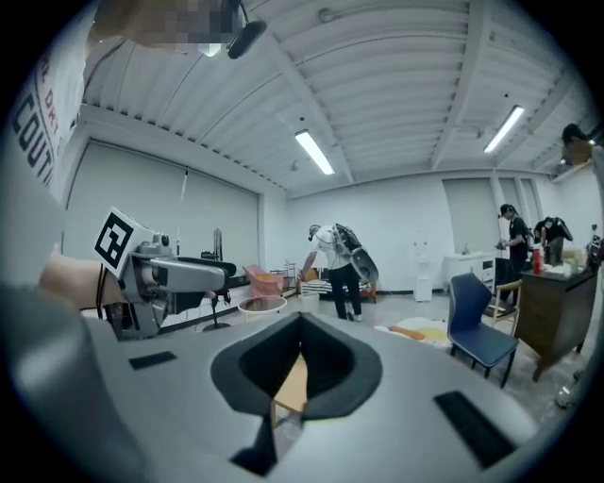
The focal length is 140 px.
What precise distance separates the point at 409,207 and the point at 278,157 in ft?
9.798

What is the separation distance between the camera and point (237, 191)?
2874 millimetres

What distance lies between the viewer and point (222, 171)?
229.7 cm

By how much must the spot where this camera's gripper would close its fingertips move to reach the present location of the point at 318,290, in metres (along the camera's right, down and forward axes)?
(0.325, 0.978, 2.850)

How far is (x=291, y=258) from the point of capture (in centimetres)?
397.9

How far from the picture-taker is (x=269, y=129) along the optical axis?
70.43 inches

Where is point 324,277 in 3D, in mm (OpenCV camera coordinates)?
(523, 911, 3543)

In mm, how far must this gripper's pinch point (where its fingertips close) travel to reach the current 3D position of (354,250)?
1634

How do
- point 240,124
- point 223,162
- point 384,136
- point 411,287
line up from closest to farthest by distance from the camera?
point 240,124
point 384,136
point 223,162
point 411,287

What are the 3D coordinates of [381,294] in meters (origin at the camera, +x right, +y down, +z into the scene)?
(1.763, 1.191, 2.875)

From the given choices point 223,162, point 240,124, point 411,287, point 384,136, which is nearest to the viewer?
point 240,124

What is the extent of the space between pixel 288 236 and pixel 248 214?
1.328m

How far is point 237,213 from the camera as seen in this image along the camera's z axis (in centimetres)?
287.9

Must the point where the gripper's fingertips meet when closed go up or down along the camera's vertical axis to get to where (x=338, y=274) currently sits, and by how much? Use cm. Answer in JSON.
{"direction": "down", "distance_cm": 38.0}

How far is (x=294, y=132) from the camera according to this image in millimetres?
1889

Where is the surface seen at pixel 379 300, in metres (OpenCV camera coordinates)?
(1.543, 1.184, 2.567)

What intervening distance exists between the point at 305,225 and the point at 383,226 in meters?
1.981

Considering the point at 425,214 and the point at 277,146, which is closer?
the point at 277,146

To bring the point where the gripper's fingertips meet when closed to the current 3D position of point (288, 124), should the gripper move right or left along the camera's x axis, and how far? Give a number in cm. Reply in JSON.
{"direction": "left", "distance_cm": 21.6}

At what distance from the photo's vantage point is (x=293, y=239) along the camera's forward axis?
398.8 cm

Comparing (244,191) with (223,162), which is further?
(244,191)

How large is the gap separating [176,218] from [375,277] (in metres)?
2.988

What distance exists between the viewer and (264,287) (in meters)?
2.420

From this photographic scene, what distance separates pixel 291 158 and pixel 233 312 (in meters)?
3.159

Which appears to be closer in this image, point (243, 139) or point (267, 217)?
point (243, 139)

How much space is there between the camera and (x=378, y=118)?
5.000 ft

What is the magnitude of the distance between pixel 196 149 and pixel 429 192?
4718 mm
